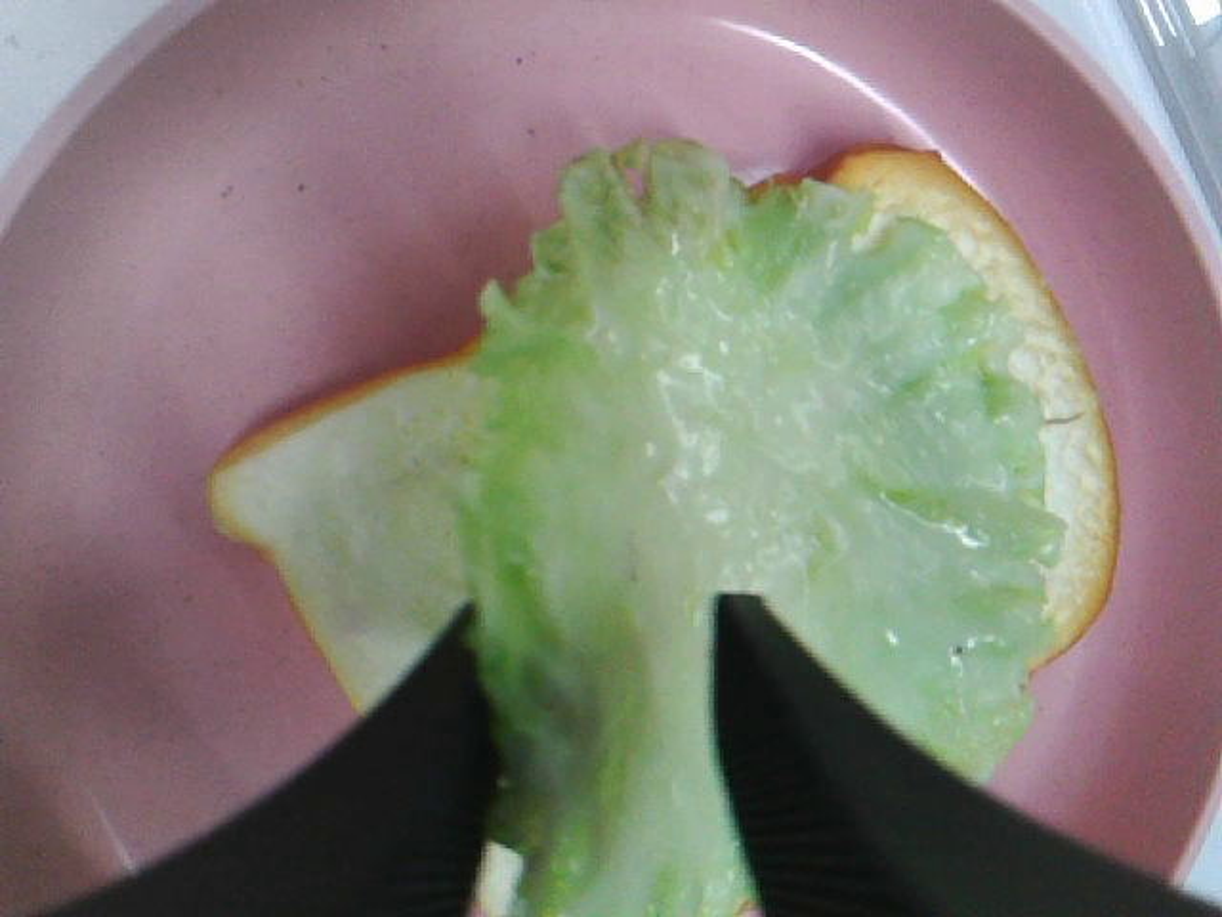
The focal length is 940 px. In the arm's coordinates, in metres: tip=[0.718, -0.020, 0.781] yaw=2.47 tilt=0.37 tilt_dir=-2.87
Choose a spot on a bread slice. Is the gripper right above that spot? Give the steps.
Bread slice: at (365, 518)
Spot straight below the gripper: (606, 664)
Offset right in the image: about -0.031 m
Offset up in the image: about 0.016 m
Image right, in the arm's axes = (cos(yaw), sin(yaw)) = (cos(2.47), sin(2.47)) = (-0.783, 0.622)
Image up, in the arm's axes = (-sin(yaw), cos(yaw)) = (-0.622, -0.783)
Move = offset right * image right + offset up * image up = -0.031 * (-0.783, 0.622) + 0.016 * (-0.622, -0.783) = (0.014, -0.032) m
New position = tip + move = (0.718, -0.020) + (0.014, -0.032) = (0.732, -0.052) m
Length of the move = sqrt(0.014^2 + (-0.032)^2) = 0.035 m
Lined up (within 0.02 m)? 0.035 >= 0.02, so no
